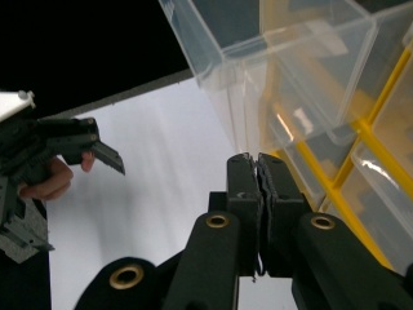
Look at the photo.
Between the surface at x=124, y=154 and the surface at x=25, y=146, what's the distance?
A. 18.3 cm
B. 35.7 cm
A.
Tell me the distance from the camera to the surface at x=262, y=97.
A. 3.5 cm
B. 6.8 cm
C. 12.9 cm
C.
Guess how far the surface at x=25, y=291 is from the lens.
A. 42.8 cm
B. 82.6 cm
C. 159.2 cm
A.
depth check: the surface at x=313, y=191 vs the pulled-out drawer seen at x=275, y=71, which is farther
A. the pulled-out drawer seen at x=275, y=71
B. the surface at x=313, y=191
B.
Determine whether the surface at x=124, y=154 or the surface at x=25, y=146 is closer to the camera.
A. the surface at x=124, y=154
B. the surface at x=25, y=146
B.
